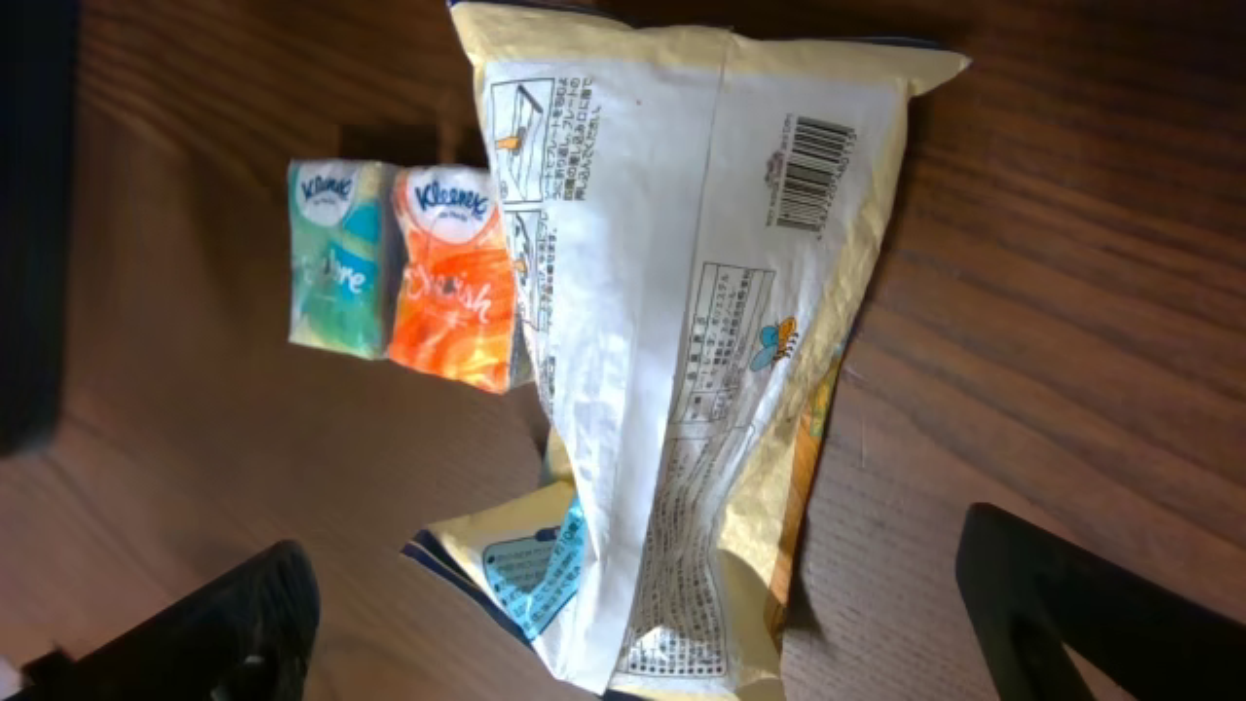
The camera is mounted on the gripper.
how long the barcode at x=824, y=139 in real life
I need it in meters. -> Roughly 0.024 m
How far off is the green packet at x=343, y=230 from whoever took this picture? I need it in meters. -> Roughly 0.231 m
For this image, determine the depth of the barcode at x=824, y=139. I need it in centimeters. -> Roughly 14.4 cm
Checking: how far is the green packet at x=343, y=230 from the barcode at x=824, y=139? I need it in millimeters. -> Roughly 171 mm
